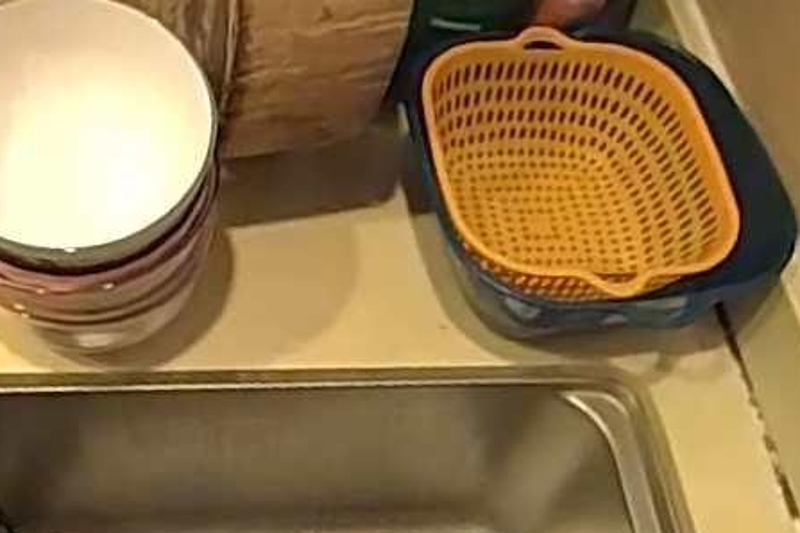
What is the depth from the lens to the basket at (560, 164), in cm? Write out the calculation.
Opposite edges: (432, 164), (724, 164)
Real size across the line of sight ≈ 17.1 cm
Size in pixels = 724 - 432 = 292 px
Focal length ≈ 1020 px
Distance = focal length · real size / size in pixels = 1020 · 17.1 / 292 = 59.7 cm
